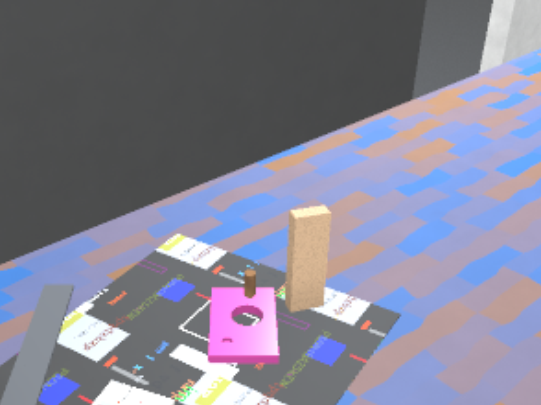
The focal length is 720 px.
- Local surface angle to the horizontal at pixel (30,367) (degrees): 0°
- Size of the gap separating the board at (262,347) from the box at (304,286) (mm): 10 millimetres
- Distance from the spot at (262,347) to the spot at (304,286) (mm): 75 millimetres
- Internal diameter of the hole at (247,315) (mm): 29 millimetres
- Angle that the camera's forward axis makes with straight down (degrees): 60°
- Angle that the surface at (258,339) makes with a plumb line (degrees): 90°
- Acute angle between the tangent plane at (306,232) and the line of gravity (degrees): 0°
